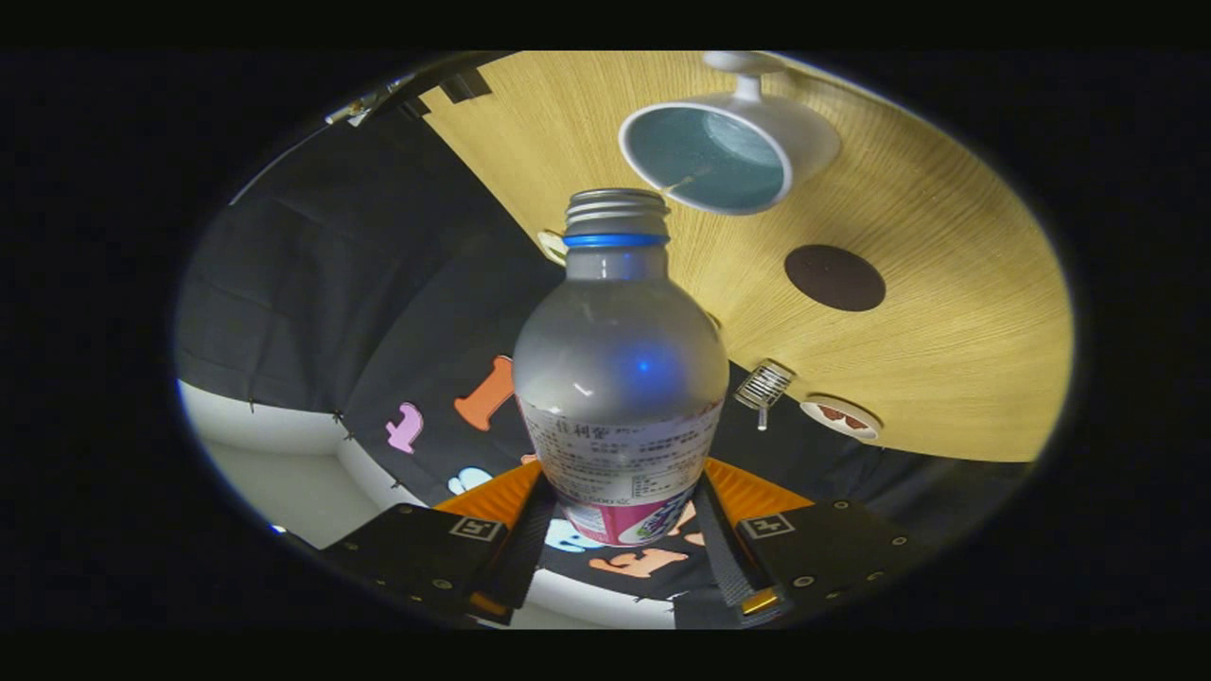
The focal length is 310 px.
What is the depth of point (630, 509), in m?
0.096
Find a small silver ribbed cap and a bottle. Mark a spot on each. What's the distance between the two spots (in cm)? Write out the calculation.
Small silver ribbed cap: pixel (607, 211), depth ~ 7.3 cm
Bottle: pixel (620, 356), depth ~ 7.3 cm
Difference in the image plane ~ 4.3 cm
Depth difference = 7.3 - 7.3 = 0.0 cm
Total distance = sqrt(difference in the image plane**2 + depth difference**2) = sqrt(4.3**2 + 0.0**2) = 4.3 cm
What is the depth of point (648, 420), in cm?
7.5
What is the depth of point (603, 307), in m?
0.077
